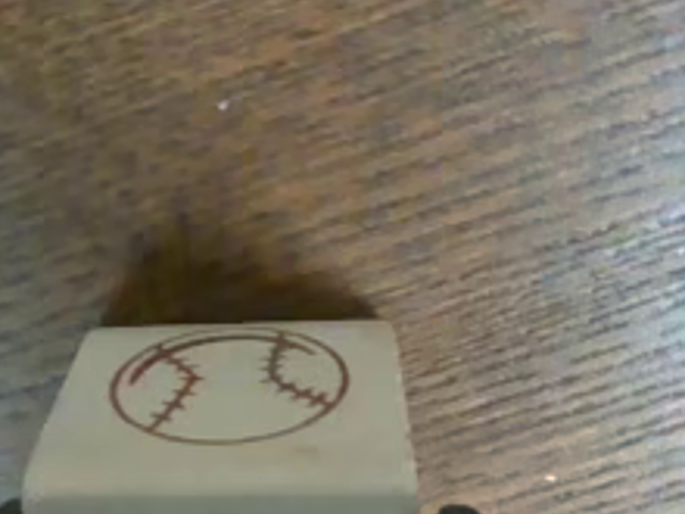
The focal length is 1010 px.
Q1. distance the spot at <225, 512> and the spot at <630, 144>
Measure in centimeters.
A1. 5.2 cm

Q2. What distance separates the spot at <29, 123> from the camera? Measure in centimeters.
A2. 9.6 cm

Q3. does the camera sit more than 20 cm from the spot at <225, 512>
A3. no

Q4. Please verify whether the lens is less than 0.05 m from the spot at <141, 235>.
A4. no

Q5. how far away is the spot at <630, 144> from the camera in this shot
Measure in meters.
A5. 0.099 m

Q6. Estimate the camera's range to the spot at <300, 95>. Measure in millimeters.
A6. 96 mm

